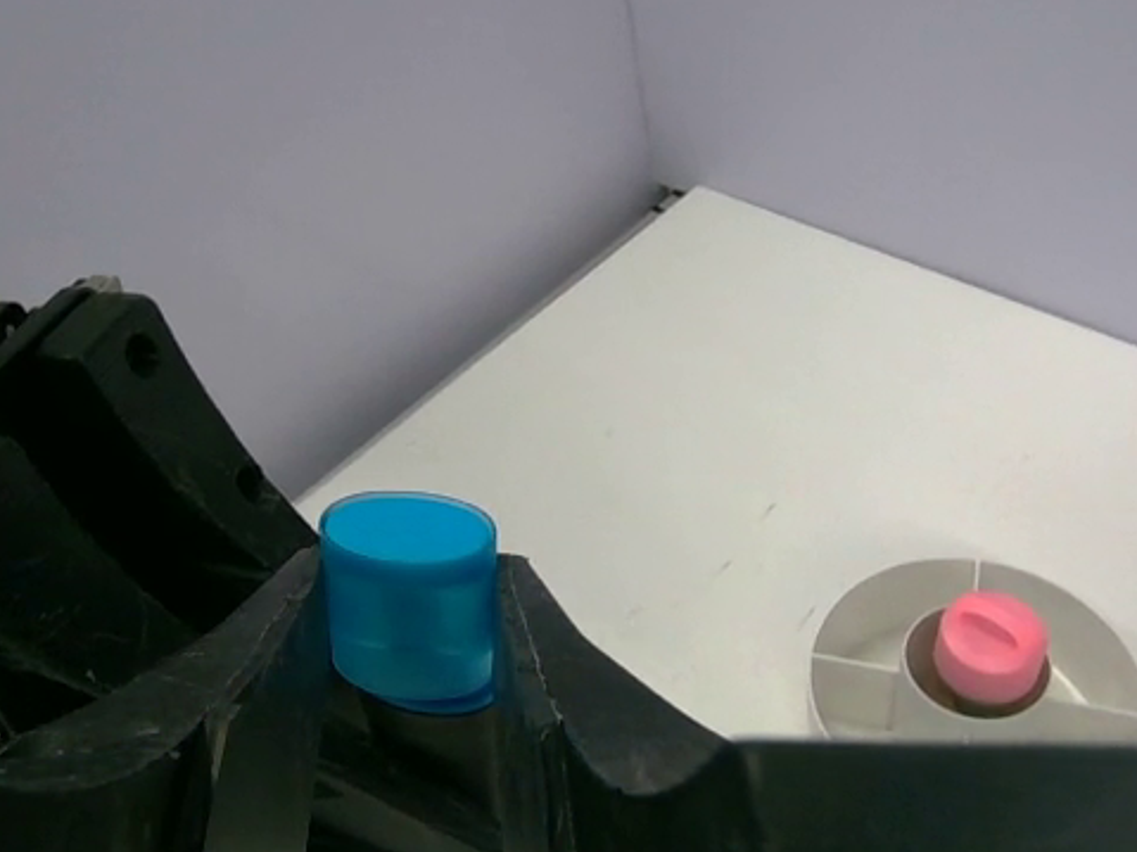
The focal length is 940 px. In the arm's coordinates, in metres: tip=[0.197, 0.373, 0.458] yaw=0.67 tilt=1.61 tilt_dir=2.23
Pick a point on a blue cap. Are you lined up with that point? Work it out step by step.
Blue cap: pixel (411, 558)
Going straight down, the gripper lands at: (409, 578)
Error right in the picture ≈ 0.007 m
Error up in the picture ≈ -0.008 m, ignoring height (the point only appears above the landing spot because of the viewpoint)
Picture right, in the arm's axes = (cos(yaw), sin(yaw)) = (cos(0.67), sin(0.67)) = (0.784, 0.621)
Picture up, in the arm's axes = (-sin(yaw), cos(yaw)) = (-0.621, 0.784)
Move = error right × picture right + error up × picture up = 0.007 × (0.784, 0.621) + (-0.008) × (-0.621, 0.784) = (0.010, -0.002) m
Goal = tip + move = (0.197, 0.373) + (0.010, -0.002) = (0.207, 0.371) m
Distance to move = √(0.010² + (-0.002)²) = 0.010 m
Lined up (within 0.02 m)? 0.010 < 0.02, so yes
